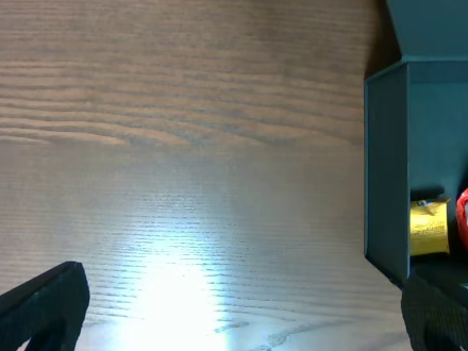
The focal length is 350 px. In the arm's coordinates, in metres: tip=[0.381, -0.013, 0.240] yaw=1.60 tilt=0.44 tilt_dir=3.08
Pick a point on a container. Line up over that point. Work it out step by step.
Container: at (384, 181)
Spot straight below the gripper: (231, 190)
Error right in the picture ≈ 0.137 m
Error up in the picture ≈ 0.013 m
Picture right, in the arm's axes = (cos(yaw), sin(yaw)) = (cos(1.60), sin(1.60)) = (-0.029, 1.000)
Picture up, in the arm's axes = (-sin(yaw), cos(yaw)) = (-1.000, -0.029)
Move = error right * picture right + error up * picture up = 0.137 * (-0.029, 1.000) + 0.013 * (-1.000, -0.029) = (-0.017, 0.137) m
Goal = tip + move = (0.381, -0.013) + (-0.017, 0.137) = (0.364, 0.124) m
Length of the move = sqrt((-0.017)^2 + 0.137^2) = 0.138 m
Lined up already (within 0.02 m)? 0.138 >= 0.02, so no
